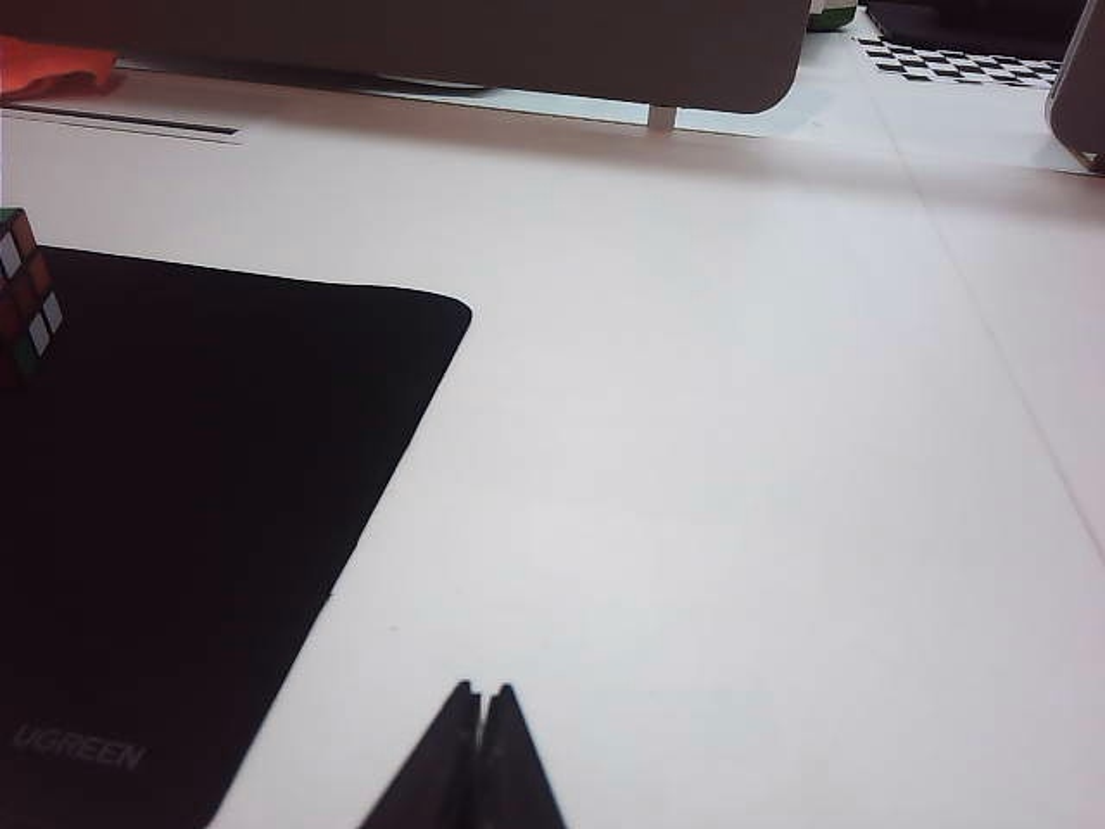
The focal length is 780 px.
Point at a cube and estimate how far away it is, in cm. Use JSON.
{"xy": [28, 297], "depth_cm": 33.7}
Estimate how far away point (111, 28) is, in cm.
70.2
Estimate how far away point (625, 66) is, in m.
0.64
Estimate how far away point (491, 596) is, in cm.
26.1
